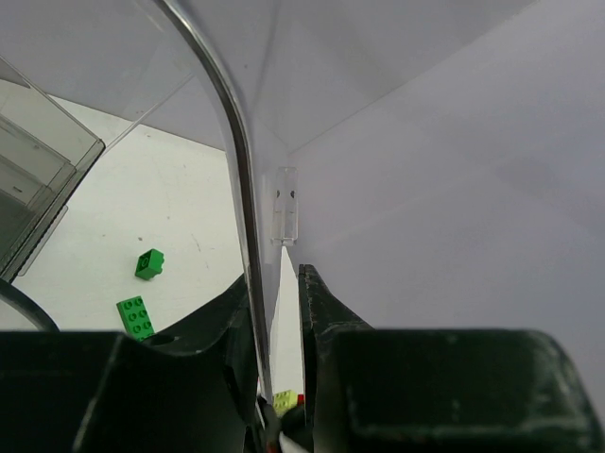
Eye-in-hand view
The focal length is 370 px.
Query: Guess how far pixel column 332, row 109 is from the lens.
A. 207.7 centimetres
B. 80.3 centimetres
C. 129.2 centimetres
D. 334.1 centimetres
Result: B. 80.3 centimetres
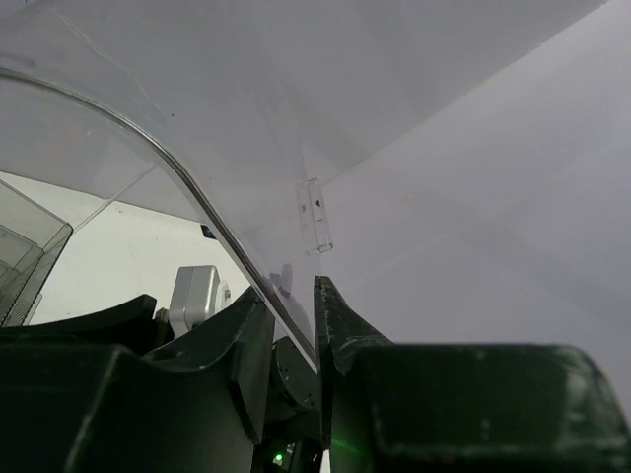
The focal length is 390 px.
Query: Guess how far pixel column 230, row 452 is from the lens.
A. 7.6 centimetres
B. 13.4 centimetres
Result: A. 7.6 centimetres
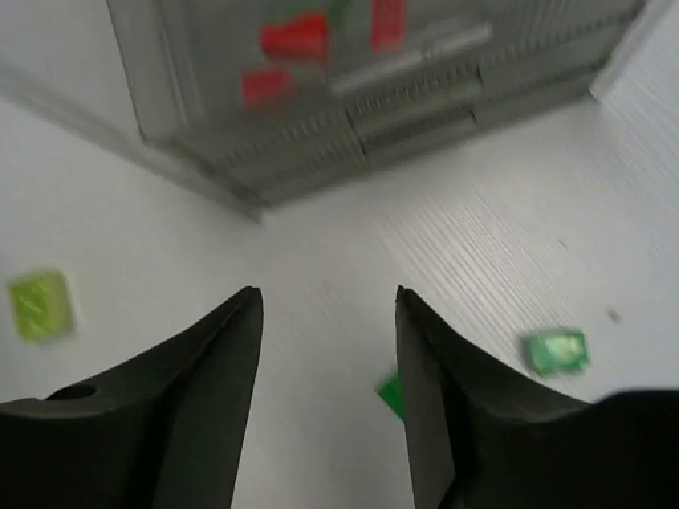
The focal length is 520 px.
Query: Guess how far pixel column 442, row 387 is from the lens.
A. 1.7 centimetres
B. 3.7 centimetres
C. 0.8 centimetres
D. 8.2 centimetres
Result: D. 8.2 centimetres
